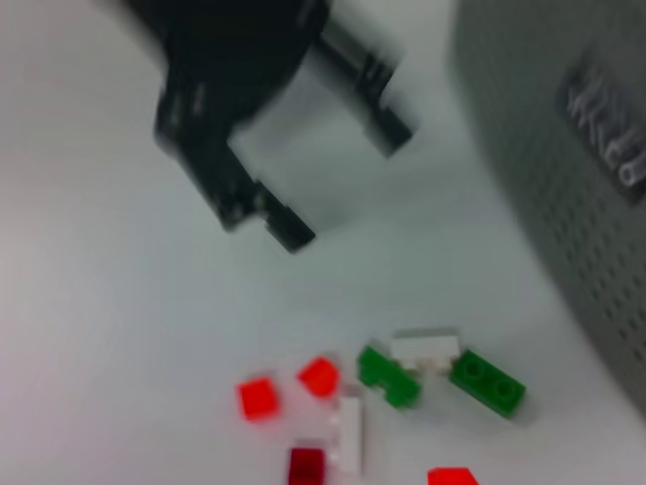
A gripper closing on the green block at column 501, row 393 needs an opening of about 0.7 in.
